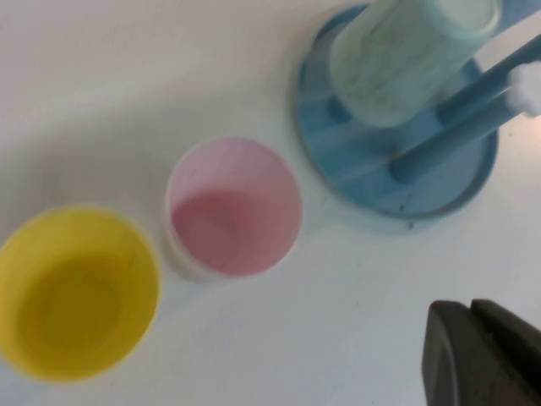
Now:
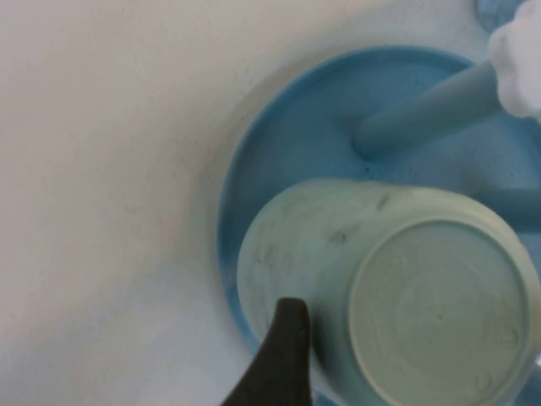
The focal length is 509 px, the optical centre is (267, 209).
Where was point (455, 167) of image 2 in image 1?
[432, 99]
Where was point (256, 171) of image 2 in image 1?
[314, 67]
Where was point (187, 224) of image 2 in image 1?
[267, 86]
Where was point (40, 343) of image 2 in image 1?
[164, 126]
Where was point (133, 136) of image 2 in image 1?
[242, 29]
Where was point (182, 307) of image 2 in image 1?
[256, 131]
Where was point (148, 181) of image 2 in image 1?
[247, 55]
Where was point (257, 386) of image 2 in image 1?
on the gripper
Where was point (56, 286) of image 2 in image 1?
[180, 96]
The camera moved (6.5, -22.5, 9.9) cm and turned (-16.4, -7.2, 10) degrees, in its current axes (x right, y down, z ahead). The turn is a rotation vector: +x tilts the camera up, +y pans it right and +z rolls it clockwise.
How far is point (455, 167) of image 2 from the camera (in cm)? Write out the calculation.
Match in image 1: (432, 99)
Lens distortion: small
Without the rotation = (432, 99) rotated by (16.4, 7.2, -10) degrees = (492, -119)
Parallax in y = -119 - 167 = -286 px
Pixels from centre = -119 - 209 = -328 px
Depth = (focal length × move down - pixels from centre × move ahead) / parallax = (509 × (-22.5) - (-328) × 9.9) / (-286) = (-11452.5 - (-3247.2)) / (-286) = -8205.3 / (-286) = 28.7 cm
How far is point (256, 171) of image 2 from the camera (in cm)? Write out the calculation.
Match in image 1: (314, 67)
Lens distortion: small
Without the rotation = (314, 67) rotated by (16.4, 7.2, -10) degrees = (347, -126)
Parallax in y = -126 - 171 = -297 px
Pixels from centre = -126 - 209 = -335 px
Depth = (focal length × move down - pixels from centre × move ahead) / parallax = (509 × (-22.5) - (-335) × 9.9) / (-297) = (-11452.5 - (-3316.5)) / (-297) = -8136 / (-297) = 27.4 cm
